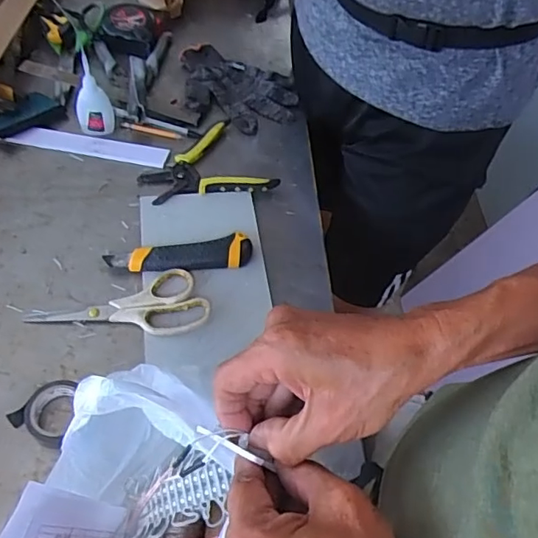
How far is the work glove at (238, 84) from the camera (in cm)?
78.9
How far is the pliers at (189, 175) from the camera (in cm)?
69.7
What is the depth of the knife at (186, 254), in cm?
61.2
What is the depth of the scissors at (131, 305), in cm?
57.7
